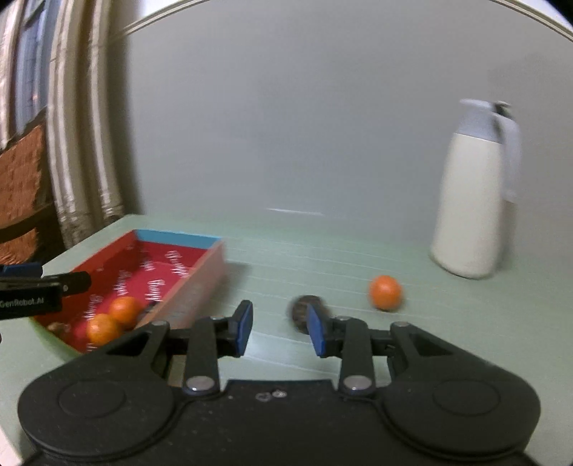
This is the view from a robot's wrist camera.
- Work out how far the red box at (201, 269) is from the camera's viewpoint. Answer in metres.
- 0.294 m
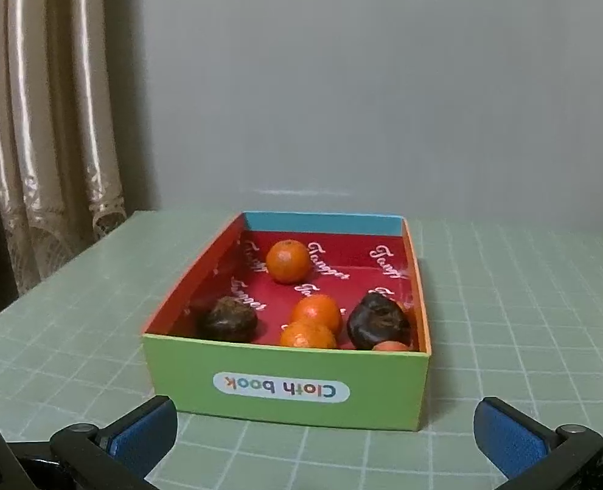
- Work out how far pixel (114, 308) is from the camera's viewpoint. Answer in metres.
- 0.397 m
